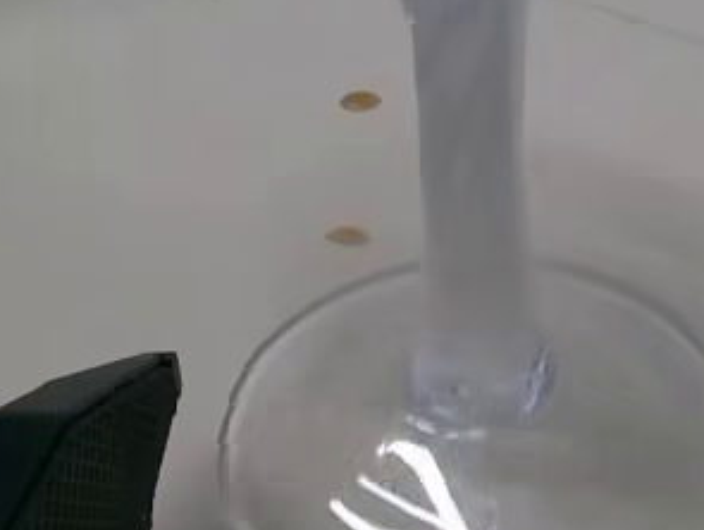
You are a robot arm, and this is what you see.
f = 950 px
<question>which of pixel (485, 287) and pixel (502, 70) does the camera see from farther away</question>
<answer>pixel (485, 287)</answer>
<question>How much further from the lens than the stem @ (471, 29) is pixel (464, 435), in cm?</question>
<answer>3.4</answer>
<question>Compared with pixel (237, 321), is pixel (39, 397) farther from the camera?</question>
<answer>no</answer>
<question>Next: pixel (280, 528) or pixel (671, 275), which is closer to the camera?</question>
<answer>pixel (280, 528)</answer>
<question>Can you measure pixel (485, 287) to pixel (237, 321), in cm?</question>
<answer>4.4</answer>
